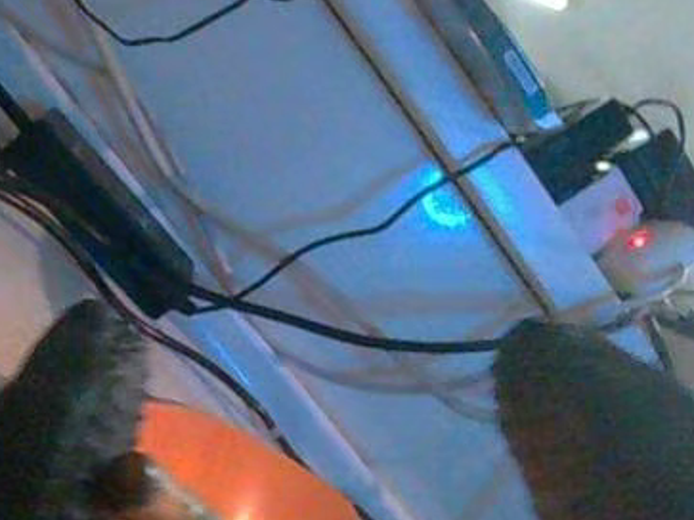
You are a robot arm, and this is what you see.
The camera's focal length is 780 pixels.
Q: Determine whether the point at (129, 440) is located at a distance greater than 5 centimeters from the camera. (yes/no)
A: Yes
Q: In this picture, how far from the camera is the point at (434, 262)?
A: 49.7 centimeters
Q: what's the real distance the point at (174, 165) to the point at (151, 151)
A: 1.6 centimeters
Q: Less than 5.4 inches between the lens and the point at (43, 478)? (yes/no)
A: Yes
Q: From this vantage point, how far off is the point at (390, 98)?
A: 47.6 centimeters
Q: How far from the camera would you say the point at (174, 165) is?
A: 46.7 centimeters
